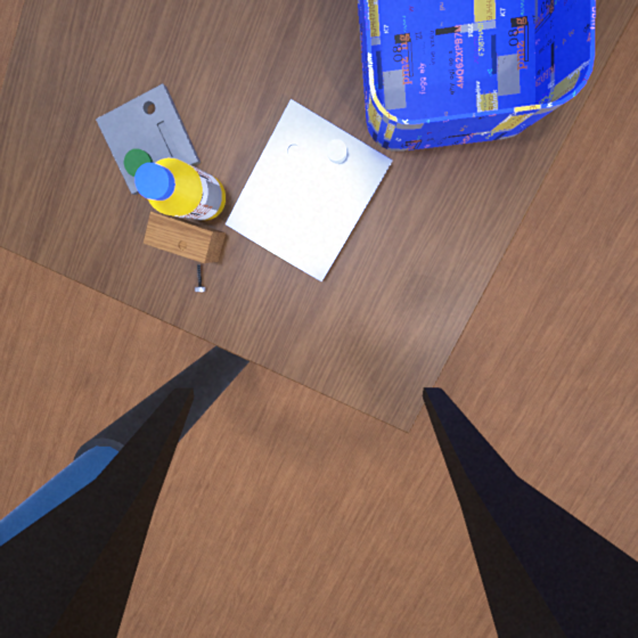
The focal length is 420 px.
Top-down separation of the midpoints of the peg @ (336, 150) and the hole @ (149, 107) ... 8.4 inches
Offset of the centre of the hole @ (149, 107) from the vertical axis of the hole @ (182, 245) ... 6.1 inches
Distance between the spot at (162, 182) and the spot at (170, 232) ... 3.7 inches
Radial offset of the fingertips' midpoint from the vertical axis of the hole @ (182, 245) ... 6.8 inches
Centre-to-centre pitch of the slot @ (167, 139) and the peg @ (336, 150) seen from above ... 7.4 inches
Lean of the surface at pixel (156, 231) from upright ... 90 degrees
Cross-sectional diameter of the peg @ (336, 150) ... 0.8 inches
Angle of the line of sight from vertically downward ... 11 degrees
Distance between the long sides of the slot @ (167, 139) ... 0.4 inches
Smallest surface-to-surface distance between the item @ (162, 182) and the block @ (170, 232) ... 0.2 inches
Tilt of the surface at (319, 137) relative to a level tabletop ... 0 degrees
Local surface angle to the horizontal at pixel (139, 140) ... 0 degrees
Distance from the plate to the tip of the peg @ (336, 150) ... 0.7 inches
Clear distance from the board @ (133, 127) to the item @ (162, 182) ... 0.3 inches
